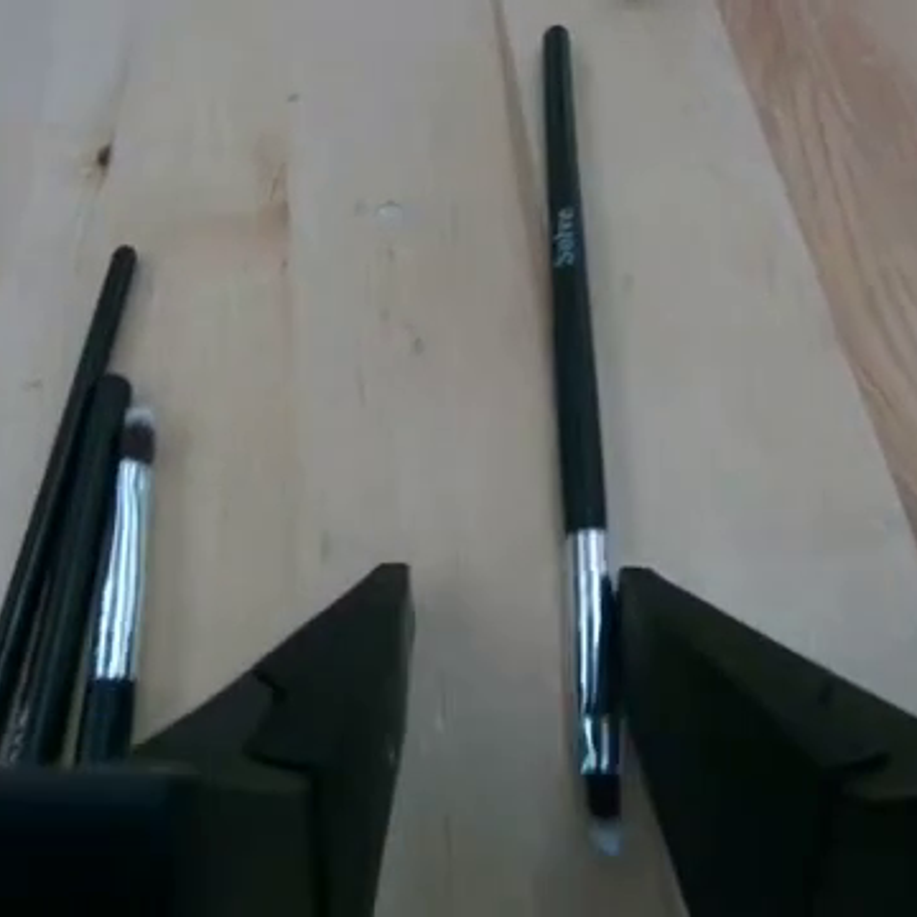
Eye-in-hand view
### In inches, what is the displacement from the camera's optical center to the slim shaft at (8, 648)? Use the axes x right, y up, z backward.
-1.8, -0.8, -3.5

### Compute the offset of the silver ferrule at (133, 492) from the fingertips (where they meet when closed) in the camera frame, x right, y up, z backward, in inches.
-1.8, 0.6, 0.5

